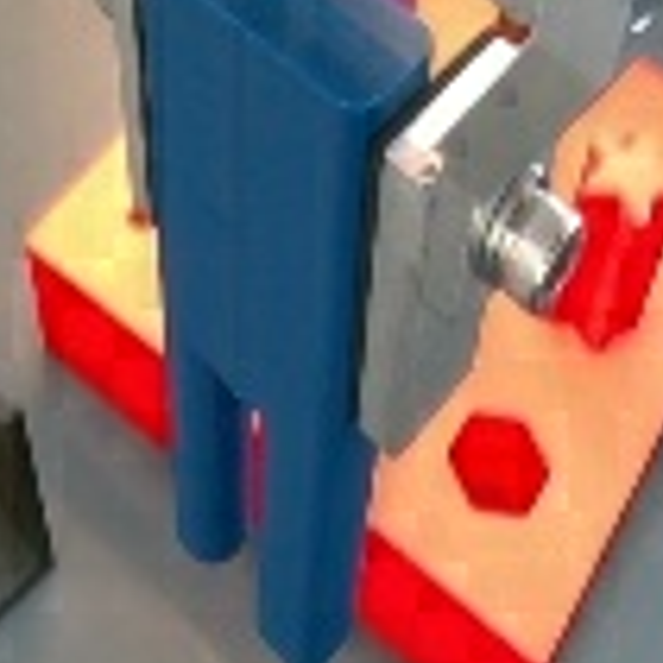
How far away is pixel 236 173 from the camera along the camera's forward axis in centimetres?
12.6

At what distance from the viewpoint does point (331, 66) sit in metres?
0.112

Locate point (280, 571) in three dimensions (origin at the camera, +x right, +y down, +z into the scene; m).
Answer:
(-0.009, 0.031, 0.165)

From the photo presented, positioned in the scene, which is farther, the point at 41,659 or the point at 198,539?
the point at 41,659

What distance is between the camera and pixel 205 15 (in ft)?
0.386

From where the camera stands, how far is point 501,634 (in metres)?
0.315

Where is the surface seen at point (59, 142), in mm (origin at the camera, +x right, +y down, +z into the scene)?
(-134, -70, 484)

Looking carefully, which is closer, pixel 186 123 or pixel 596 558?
pixel 186 123

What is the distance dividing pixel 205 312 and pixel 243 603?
236mm

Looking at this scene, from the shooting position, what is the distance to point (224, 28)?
0.116 m

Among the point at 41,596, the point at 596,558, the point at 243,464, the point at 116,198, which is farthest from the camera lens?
the point at 116,198

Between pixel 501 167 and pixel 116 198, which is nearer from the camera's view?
pixel 501 167

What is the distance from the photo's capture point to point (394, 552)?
33.1cm

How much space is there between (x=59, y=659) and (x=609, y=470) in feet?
0.666

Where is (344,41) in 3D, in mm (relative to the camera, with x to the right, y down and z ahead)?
(1, -24, 114)

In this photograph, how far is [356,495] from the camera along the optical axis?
0.154 metres

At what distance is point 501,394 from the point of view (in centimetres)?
36.2

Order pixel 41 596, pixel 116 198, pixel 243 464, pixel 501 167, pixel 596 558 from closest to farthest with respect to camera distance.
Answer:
pixel 501 167, pixel 243 464, pixel 596 558, pixel 41 596, pixel 116 198

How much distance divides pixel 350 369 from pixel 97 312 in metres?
0.259

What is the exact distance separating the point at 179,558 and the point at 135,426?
52 mm

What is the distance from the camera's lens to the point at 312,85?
110mm

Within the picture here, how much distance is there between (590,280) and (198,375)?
0.233 metres

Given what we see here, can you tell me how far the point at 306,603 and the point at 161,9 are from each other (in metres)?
0.080
